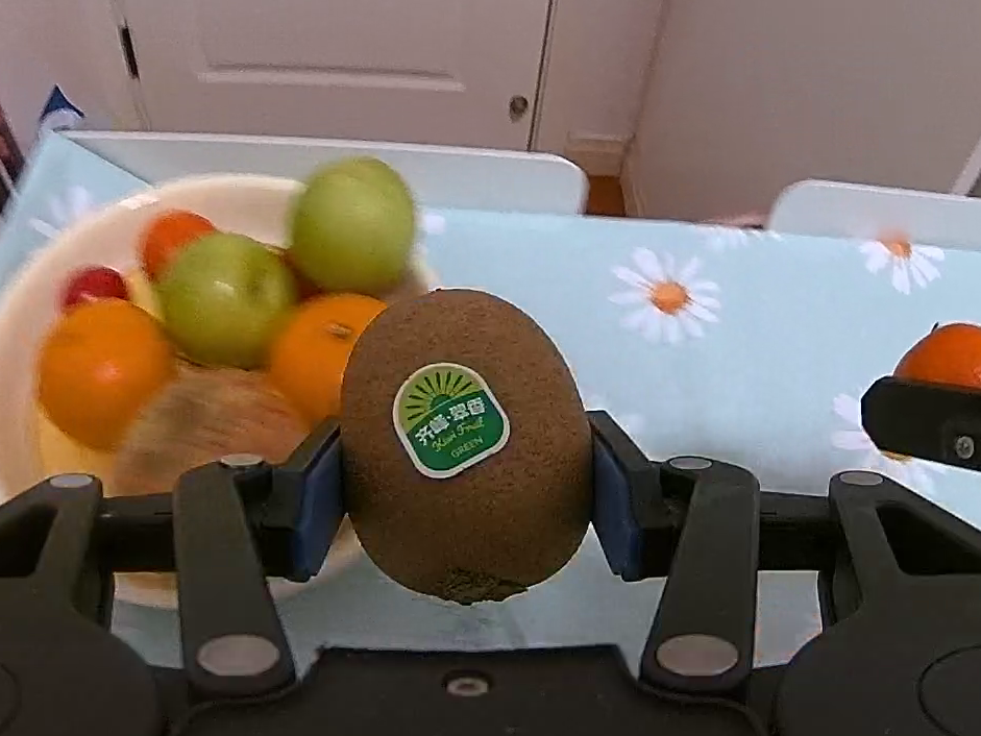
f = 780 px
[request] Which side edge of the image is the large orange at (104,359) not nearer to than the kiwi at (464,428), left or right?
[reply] right
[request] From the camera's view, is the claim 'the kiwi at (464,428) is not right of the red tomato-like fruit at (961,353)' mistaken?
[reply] no
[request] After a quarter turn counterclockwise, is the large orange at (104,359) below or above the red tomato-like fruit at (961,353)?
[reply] below
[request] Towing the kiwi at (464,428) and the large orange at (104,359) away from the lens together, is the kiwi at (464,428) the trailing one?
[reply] yes
